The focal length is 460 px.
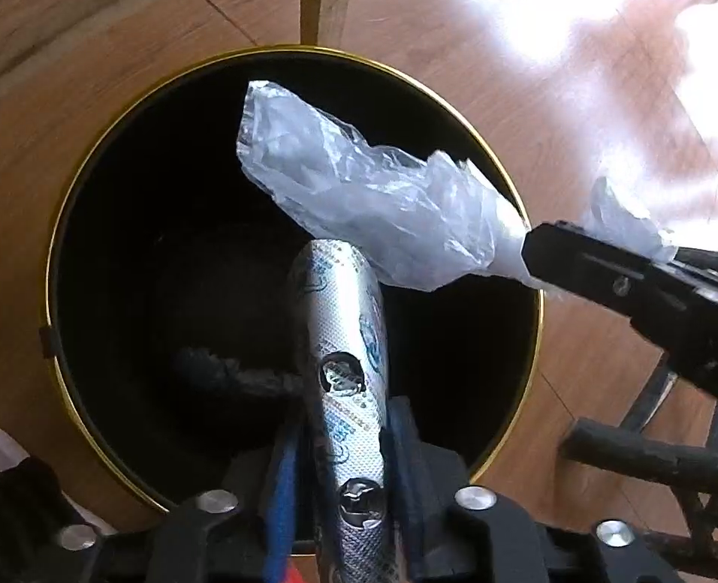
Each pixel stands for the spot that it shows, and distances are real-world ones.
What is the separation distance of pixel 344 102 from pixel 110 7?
0.556ft

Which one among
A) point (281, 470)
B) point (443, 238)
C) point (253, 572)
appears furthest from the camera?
point (443, 238)

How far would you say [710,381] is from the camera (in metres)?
0.089

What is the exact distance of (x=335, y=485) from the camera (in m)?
0.096

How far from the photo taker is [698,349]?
3.75 inches

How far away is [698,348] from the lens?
0.096 metres

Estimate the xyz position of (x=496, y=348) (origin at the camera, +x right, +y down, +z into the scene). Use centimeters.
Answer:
(8.3, 3.4, 26.9)

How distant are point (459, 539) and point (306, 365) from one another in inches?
2.10

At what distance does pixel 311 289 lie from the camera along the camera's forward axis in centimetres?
11.2

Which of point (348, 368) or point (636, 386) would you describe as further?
point (636, 386)

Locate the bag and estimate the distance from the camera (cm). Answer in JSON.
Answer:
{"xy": [376, 203], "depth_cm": 13.3}

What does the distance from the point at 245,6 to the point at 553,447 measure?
0.718 m

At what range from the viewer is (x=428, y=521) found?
74 mm

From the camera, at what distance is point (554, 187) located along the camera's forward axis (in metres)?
0.626

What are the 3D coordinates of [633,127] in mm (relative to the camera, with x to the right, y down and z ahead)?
(533, -318, 739)

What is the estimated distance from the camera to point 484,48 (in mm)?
626

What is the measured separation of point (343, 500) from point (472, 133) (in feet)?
0.646

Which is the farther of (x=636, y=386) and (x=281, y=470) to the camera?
(x=636, y=386)
